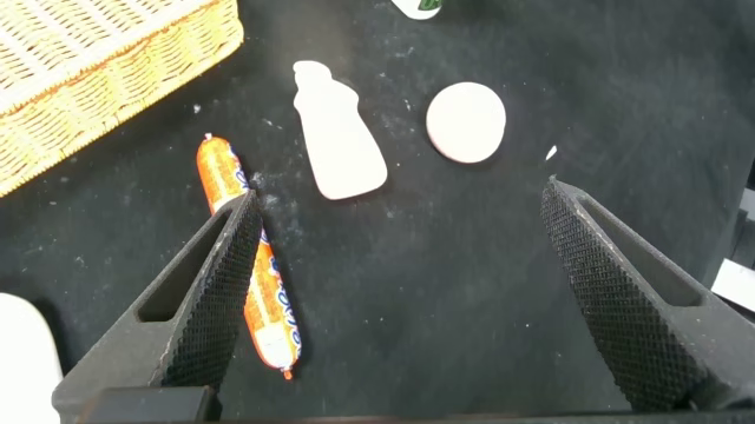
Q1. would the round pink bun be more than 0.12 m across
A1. no

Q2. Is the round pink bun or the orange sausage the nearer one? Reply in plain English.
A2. Of the two, the round pink bun and the orange sausage, the one nearest the camera is the orange sausage.

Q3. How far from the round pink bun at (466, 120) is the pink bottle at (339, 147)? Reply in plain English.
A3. distance from the pink bottle to the round pink bun is roughly 0.112 m

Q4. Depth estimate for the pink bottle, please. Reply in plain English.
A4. The pink bottle lies at roughly 0.287 m from the camera.

